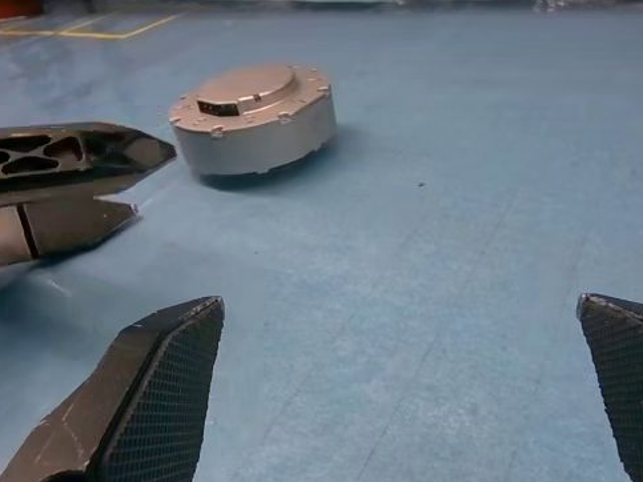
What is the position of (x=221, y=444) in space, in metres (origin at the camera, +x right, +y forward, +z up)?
(-0.033, 0.171, -0.067)

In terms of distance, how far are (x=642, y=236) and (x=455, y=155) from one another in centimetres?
11.5

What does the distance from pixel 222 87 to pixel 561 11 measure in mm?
364

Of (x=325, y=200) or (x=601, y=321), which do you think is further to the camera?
(x=325, y=200)

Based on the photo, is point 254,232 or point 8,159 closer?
point 8,159

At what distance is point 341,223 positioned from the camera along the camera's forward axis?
266 mm

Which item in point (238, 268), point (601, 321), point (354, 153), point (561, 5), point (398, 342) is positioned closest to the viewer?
point (601, 321)

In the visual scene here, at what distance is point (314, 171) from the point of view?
1.036 feet

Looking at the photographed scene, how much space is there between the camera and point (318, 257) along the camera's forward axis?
24.5cm

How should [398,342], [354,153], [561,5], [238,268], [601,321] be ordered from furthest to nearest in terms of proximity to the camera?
[561,5], [354,153], [238,268], [398,342], [601,321]

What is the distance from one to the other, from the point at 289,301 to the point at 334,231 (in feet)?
0.17

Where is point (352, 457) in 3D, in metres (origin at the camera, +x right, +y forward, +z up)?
(0.010, 0.161, -0.067)

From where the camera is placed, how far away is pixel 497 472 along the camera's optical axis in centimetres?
14.8

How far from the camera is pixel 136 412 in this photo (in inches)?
2.58

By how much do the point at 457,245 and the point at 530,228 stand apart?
3.5 centimetres

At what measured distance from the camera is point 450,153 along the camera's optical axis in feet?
1.01

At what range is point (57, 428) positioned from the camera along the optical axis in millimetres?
63

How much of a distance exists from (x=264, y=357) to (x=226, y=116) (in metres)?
0.16

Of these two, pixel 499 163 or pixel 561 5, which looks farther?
pixel 561 5

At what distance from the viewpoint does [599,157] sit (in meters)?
0.28

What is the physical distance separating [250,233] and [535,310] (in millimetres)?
141

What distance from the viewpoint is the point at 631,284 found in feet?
0.65

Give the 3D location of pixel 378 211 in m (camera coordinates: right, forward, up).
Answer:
(0.030, 0.270, 0.015)
